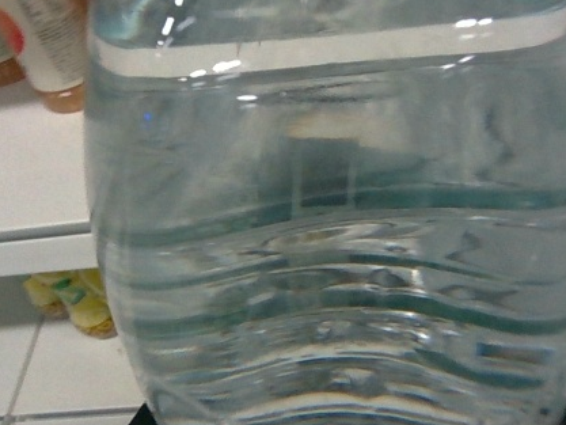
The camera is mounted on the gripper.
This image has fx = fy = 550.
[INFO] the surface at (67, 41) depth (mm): 388
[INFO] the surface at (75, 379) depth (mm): 606
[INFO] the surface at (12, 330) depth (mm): 663
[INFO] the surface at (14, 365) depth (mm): 630
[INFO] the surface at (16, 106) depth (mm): 448
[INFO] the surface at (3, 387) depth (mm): 613
